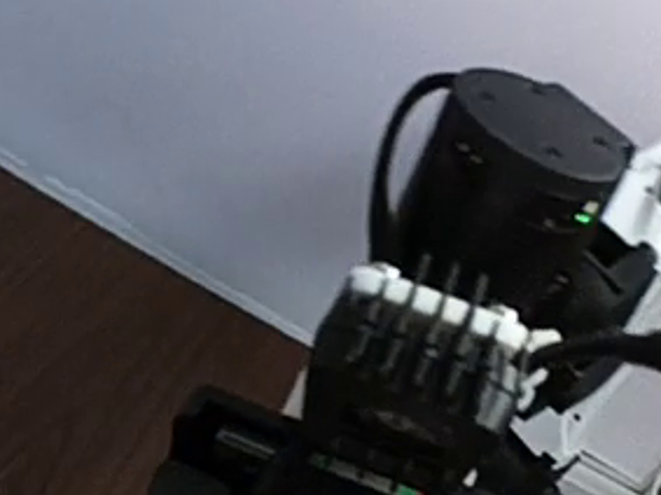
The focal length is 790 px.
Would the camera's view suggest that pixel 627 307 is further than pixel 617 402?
No

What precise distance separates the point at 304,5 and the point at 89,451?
1.420ft

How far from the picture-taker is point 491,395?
0.128 metres

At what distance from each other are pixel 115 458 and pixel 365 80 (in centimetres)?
39.9

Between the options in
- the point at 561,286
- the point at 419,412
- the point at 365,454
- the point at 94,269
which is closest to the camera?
the point at 419,412

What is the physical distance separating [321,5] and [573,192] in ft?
1.761

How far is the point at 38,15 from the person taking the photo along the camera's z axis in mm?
769

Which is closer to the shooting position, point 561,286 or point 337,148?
point 561,286

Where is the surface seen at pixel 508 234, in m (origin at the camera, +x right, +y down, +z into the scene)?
(0.049, -0.003, 0.215)

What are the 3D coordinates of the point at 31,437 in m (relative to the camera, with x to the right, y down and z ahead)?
(-0.219, 0.144, 0.543)

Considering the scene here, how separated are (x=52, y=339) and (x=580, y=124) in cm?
51.9

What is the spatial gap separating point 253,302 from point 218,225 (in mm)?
89

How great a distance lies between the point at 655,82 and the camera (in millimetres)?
651

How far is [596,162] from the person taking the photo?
8.54 inches

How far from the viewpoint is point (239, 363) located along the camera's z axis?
71.8 centimetres

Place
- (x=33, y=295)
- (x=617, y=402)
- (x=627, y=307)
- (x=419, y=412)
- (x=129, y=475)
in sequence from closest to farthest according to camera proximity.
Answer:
(x=419, y=412), (x=627, y=307), (x=129, y=475), (x=33, y=295), (x=617, y=402)

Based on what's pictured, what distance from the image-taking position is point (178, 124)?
0.783 meters

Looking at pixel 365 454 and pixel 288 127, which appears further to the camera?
pixel 288 127

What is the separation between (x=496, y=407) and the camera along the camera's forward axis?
0.423ft

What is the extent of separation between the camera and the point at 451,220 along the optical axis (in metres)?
0.220

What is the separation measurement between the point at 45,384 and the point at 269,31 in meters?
0.379

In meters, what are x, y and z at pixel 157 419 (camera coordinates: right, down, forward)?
(-0.139, 0.141, 0.620)

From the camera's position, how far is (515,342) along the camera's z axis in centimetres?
13.5
